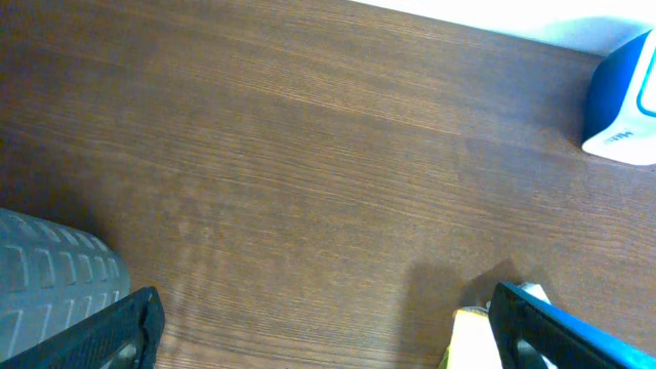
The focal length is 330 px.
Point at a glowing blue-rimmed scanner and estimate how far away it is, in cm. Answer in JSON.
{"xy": [620, 107], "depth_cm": 34.3}
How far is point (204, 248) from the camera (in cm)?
33.7
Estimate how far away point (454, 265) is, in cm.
35.4
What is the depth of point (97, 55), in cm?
37.5
